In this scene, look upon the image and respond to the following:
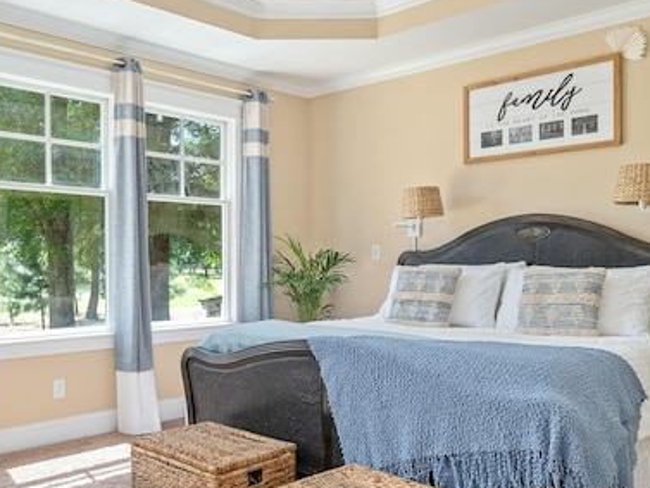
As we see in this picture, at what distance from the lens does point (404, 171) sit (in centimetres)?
516

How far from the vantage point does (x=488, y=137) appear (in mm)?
4660

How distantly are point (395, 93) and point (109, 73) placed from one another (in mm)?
2132

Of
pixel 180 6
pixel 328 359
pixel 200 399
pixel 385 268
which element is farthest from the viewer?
pixel 385 268

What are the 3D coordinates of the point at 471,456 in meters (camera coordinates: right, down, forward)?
(0.50, 0.72, 2.26)

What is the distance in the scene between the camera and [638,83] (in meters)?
4.07

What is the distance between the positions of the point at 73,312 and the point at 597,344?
10.4 feet

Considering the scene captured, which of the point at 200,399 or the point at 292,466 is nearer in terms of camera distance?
the point at 292,466

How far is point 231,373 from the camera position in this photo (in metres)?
3.20

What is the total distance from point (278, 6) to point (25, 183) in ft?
6.52

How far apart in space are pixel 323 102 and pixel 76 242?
2461 millimetres

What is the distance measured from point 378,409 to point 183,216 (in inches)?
113

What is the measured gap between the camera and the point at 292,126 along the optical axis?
5.73 metres

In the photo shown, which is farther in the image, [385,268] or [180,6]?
[385,268]

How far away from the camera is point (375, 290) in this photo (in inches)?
209

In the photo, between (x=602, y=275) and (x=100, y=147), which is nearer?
(x=602, y=275)

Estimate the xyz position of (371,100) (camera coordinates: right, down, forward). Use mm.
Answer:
(364, -1134, 5389)

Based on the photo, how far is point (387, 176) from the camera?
5273 millimetres

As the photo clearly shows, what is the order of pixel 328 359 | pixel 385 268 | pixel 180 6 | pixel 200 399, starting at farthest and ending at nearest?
pixel 385 268, pixel 180 6, pixel 200 399, pixel 328 359

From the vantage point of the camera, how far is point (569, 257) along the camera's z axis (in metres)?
4.12

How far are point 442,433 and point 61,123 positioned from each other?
126 inches

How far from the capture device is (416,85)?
5092 millimetres

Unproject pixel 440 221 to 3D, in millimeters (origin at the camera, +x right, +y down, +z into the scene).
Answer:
(834, -159, 4911)
